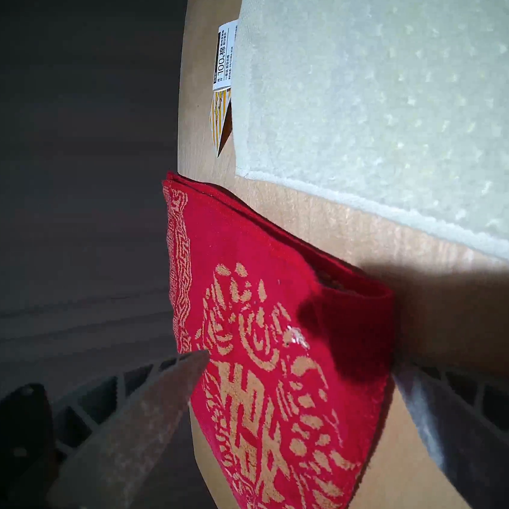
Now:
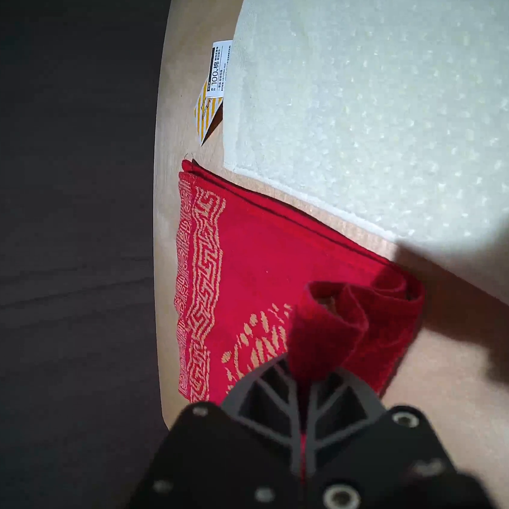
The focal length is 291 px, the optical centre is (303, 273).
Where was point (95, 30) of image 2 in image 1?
[126, 61]
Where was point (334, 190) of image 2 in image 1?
[380, 179]
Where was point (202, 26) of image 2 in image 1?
[215, 23]
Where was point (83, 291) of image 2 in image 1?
[123, 320]
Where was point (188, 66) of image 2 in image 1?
[203, 71]
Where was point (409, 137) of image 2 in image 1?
[504, 69]
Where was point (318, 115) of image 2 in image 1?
[349, 74]
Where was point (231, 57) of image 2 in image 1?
[238, 37]
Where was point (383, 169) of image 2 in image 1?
[464, 129]
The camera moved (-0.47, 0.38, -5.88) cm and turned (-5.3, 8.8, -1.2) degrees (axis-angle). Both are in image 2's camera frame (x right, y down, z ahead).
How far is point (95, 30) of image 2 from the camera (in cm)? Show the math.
Match in image 1: (126, 61)
Lens distortion: too large to triangulate
Depth by eye ≈ 56.2 cm
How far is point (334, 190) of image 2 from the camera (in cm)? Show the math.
Match in image 1: (380, 179)
Lens distortion: small
With the camera's turn undone = (380, 179) rotated by (5.3, -8.8, 1.2) degrees = (338, 153)
Shift in y = 153 - 190 = -37 px
Pixels from centre = 153 - 273 = -120 px
Depth = (focal length * move down - pixels from centre * move ahead) / shift = (291 * 0.38 - (-120) * (-5.88)) / (-37) = (110.58 - 705.6) / (-37) = -595.02 / (-37) = 16.1 cm
